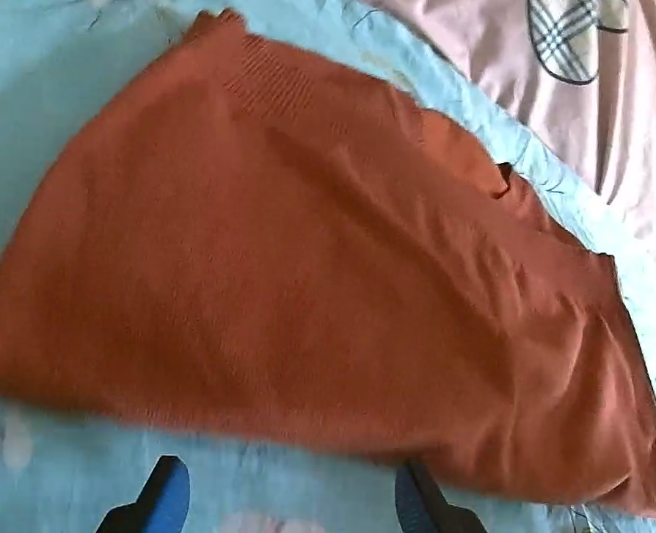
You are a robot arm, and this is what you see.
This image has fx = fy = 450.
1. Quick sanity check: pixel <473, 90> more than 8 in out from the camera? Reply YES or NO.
YES
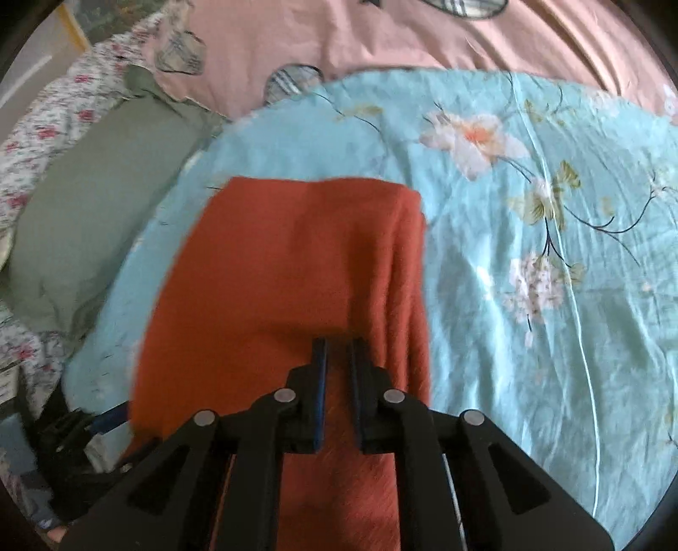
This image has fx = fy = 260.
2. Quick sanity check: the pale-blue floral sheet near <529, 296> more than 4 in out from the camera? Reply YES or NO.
YES
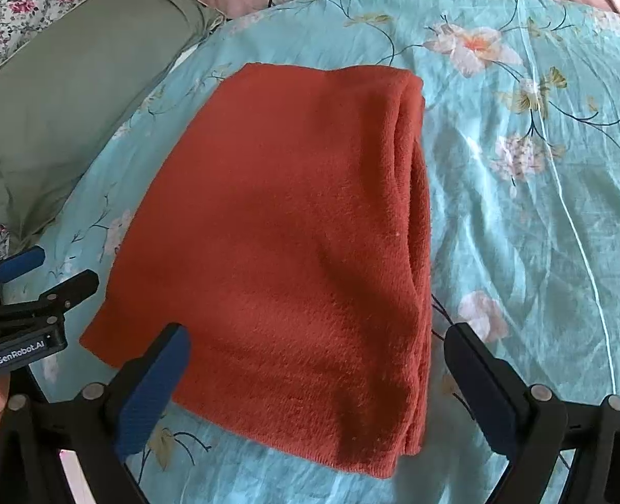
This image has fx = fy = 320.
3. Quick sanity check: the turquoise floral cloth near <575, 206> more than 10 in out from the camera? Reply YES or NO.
NO
